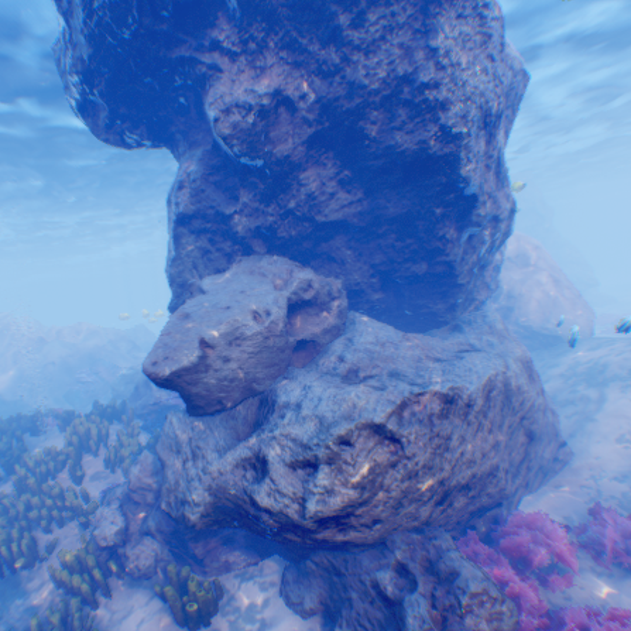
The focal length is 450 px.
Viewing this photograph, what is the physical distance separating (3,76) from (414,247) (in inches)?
562

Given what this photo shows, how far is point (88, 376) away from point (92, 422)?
377 inches

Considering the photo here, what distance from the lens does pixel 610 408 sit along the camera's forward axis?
37.8 ft

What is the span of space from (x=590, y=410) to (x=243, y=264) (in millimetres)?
9472

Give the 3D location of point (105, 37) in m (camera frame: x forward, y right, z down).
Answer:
(7.02, -3.34, -4.37)

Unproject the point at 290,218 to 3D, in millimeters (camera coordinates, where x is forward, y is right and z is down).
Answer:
(8500, -516, -1797)

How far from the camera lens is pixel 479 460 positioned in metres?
6.70

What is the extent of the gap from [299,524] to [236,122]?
5928 millimetres

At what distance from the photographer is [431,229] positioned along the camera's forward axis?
8518mm

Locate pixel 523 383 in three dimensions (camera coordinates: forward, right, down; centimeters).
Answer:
(801, 347, 117)

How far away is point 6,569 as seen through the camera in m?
7.59

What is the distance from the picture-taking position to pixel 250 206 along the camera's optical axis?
8.31 meters

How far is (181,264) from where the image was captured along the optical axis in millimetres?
9302

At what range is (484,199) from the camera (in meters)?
8.31

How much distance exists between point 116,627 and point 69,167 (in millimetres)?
23157

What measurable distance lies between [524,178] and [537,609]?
45.2 meters

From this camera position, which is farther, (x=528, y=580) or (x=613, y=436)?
(x=613, y=436)

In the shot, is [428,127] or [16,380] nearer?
[428,127]

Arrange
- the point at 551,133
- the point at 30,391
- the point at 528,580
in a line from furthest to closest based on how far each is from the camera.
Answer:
the point at 551,133
the point at 30,391
the point at 528,580

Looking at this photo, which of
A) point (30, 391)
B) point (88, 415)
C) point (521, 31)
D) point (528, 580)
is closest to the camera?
point (528, 580)

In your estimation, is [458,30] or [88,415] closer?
[458,30]

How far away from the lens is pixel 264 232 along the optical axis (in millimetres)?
8622

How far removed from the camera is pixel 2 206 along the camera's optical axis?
1121 inches
